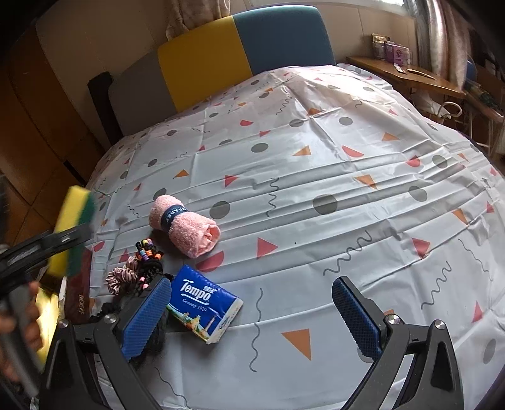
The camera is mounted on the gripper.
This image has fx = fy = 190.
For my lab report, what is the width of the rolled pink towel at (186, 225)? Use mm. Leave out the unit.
45

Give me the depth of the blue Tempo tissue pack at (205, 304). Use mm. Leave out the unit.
164

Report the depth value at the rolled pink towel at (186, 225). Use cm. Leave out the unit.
21.3

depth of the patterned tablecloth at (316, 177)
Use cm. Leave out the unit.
25.1

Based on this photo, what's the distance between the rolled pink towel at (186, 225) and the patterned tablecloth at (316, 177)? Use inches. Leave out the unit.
7.1

